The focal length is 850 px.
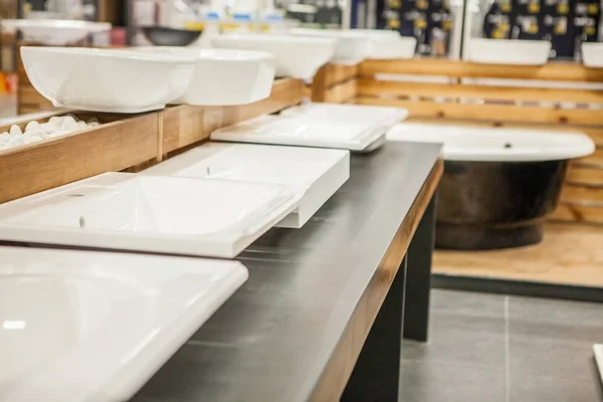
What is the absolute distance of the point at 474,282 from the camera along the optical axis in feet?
13.1

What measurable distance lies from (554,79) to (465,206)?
4.62 ft

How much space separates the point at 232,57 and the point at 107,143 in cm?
65

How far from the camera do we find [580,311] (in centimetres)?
379

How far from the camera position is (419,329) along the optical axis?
335 centimetres

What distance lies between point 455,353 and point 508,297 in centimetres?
78

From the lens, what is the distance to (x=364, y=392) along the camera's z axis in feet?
8.55

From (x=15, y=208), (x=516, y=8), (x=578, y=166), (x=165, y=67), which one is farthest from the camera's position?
(x=516, y=8)

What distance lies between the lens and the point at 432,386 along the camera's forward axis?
9.68 ft

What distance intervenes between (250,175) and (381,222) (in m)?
0.37

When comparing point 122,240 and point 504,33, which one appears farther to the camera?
point 504,33

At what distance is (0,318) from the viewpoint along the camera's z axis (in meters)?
1.05

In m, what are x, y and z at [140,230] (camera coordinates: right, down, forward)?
(-0.26, 0.05, 1.38)

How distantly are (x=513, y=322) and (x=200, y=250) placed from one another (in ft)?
8.58

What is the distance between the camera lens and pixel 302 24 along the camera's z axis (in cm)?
739

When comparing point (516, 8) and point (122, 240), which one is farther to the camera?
point (516, 8)

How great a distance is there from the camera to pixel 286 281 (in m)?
1.41

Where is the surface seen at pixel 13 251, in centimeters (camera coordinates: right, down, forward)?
(-41, 7, 122)

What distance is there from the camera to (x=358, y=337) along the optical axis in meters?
1.32

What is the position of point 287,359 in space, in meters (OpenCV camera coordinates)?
(-0.02, 0.20, 1.07)

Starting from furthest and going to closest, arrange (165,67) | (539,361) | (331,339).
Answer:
(539,361) > (165,67) > (331,339)

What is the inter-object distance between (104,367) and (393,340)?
1.85 m

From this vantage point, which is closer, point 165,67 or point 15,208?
point 15,208
